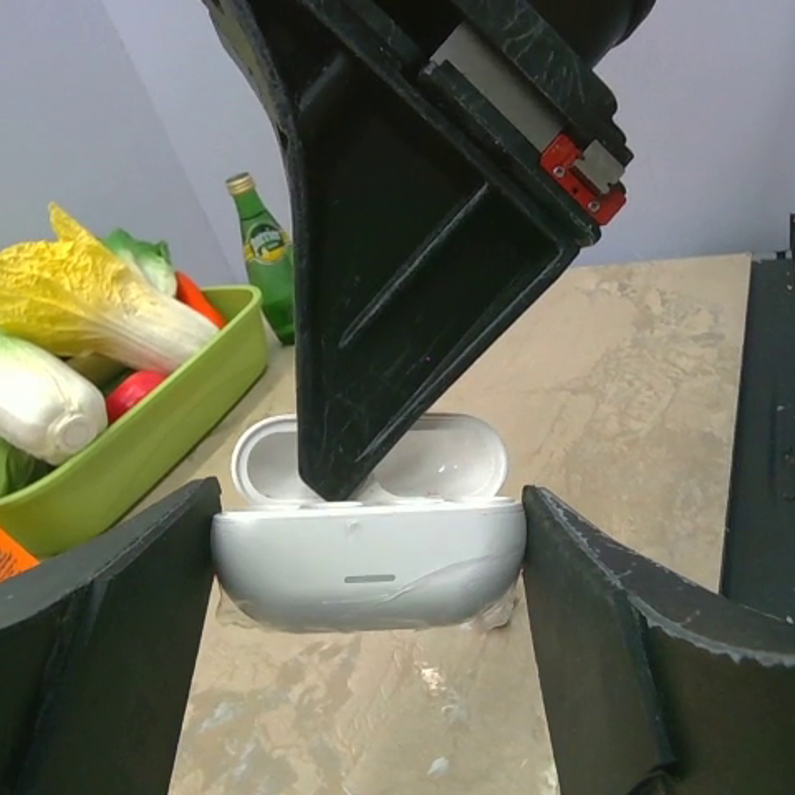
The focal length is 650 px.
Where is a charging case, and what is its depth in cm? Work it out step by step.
Pixel: (424, 547)
Edge pixels: (214, 525), (523, 521)
Apparent size = √((523 − 214)² + (525 − 521)²) = 309 px
Actual size ≈ 6.3 cm
Depth = focal length × actual size ÷ apparent size = 650 × 6.3 ÷ 309 = 13.3 cm
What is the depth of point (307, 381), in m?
0.147
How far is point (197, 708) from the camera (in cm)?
36.3
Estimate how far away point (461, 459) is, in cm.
15.7
